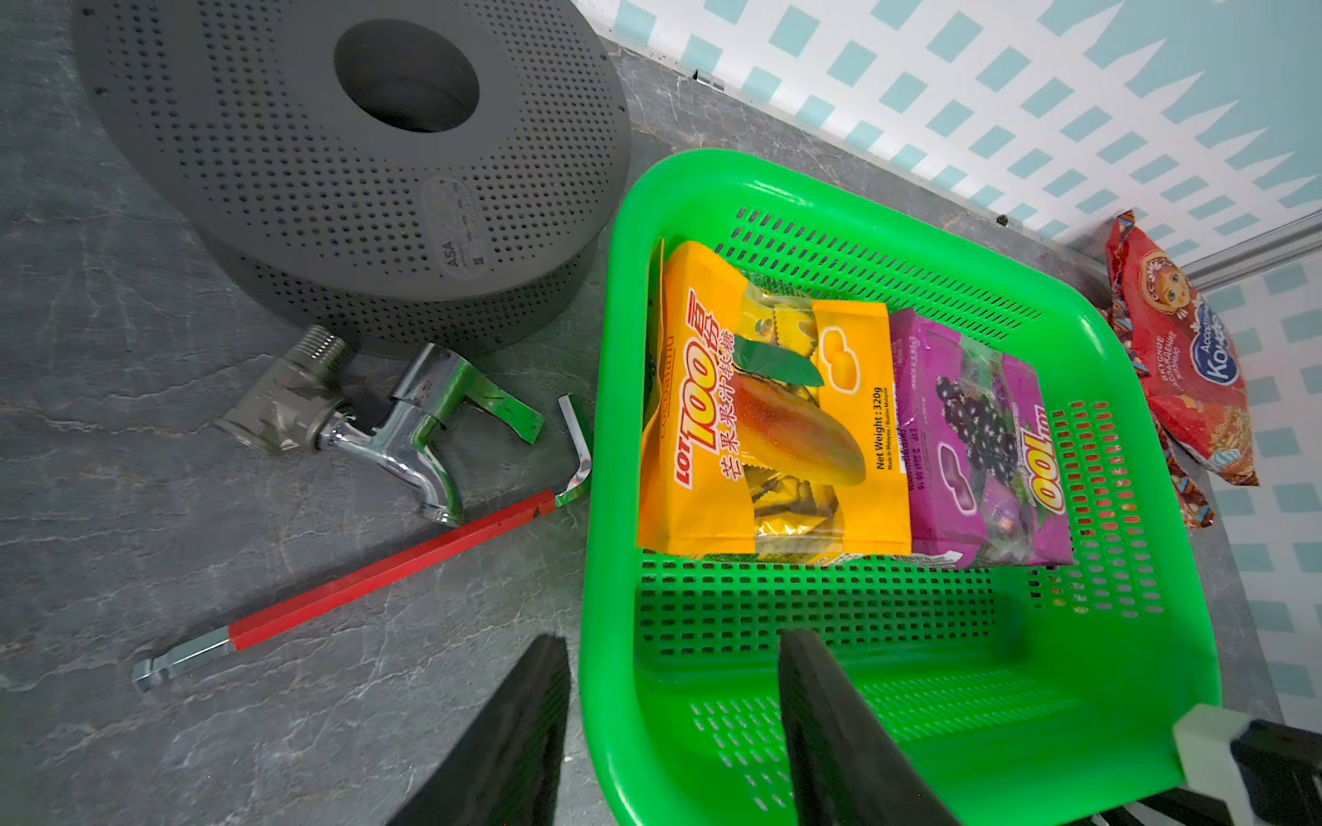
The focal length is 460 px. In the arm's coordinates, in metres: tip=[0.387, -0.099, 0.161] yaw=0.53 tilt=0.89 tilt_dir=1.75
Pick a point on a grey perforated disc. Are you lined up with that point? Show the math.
Grey perforated disc: pixel (342, 142)
Where the gripper would land if lowered vertically: (596, 636)
Error right in the image ≈ -0.105 m
Error up in the image ≈ 0.167 m
Image right, in the arm's axes = (cos(yaw), sin(yaw)) = (cos(0.53), sin(0.53)) = (0.863, 0.506)
Image up, in the arm's axes = (-sin(yaw), cos(yaw)) = (-0.506, 0.863)
Move = error right × image right + error up × image up = -0.105 × (0.863, 0.506) + 0.167 × (-0.506, 0.863) = (-0.175, 0.091) m
Goal = tip + move = (0.387, -0.099) + (-0.175, 0.091) = (0.212, -0.008) m
Length of the move = √((-0.175)² + 0.091²) = 0.197 m
Lined up (within 0.02 m)? 0.197 ≥ 0.02, so no
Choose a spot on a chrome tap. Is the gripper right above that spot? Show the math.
Chrome tap: pixel (404, 438)
Where the gripper would land if lowered vertically: (596, 636)
Error right in the image ≈ -0.070 m
Error up in the image ≈ 0.070 m
Image right, in the arm's axes = (cos(yaw), sin(yaw)) = (cos(0.53), sin(0.53)) = (0.863, 0.506)
Image up, in the arm's axes = (-sin(yaw), cos(yaw)) = (-0.506, 0.863)
Move = error right × image right + error up × image up = -0.070 × (0.863, 0.506) + 0.070 × (-0.506, 0.863) = (-0.096, 0.025) m
Goal = tip + move = (0.387, -0.099) + (-0.096, 0.025) = (0.291, -0.074) m
Length of the move = √((-0.096)² + 0.025²) = 0.099 m
Lined up (within 0.02 m)? 0.099 ≥ 0.02, so no
